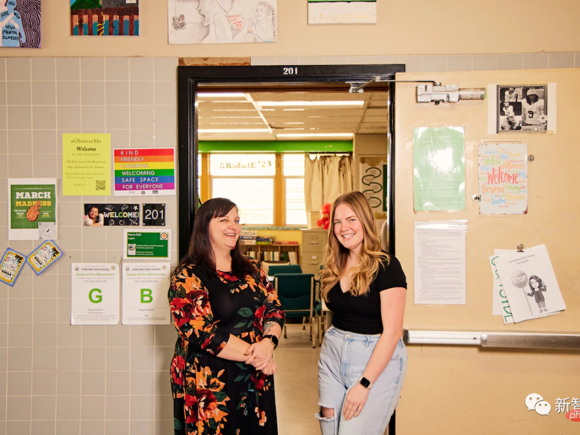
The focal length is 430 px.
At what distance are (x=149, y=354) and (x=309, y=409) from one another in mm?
1827

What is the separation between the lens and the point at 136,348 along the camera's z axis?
230 centimetres

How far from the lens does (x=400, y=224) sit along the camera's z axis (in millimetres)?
2167

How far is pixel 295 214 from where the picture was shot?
8.94 meters

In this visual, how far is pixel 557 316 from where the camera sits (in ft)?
6.83

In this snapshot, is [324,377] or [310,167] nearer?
[324,377]

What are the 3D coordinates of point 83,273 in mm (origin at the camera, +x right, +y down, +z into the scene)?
(-1089, 299, 2318)

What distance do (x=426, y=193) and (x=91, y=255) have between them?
1767 millimetres

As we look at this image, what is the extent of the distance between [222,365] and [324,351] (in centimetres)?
43

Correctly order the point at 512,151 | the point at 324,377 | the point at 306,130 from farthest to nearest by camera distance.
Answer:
1. the point at 306,130
2. the point at 512,151
3. the point at 324,377

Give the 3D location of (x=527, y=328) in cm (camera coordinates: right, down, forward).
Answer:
(116, 54, 210)

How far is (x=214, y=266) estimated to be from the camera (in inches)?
73.5

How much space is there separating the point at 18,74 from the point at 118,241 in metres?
1.03

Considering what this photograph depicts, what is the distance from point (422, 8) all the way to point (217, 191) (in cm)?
709

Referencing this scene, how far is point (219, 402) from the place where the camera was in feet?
5.79

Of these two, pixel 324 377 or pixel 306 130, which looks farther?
pixel 306 130

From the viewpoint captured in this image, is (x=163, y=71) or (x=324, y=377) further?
(x=163, y=71)

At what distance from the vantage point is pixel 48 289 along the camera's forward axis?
2328mm

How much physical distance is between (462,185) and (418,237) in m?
0.33

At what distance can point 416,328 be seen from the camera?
215cm

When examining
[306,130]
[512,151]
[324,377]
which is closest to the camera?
[324,377]

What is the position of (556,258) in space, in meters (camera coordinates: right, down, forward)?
(1.30, 0.20, 2.09)

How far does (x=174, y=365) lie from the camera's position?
1839 millimetres
